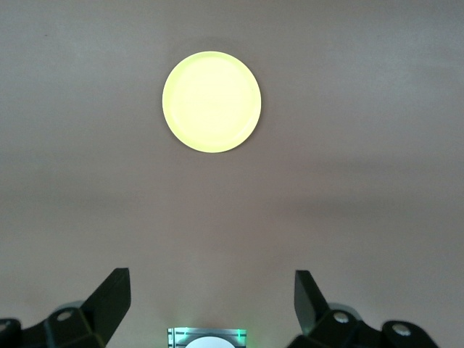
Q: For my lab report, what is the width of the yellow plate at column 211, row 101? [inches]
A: 7.4 inches
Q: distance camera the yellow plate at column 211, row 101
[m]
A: 0.540 metres
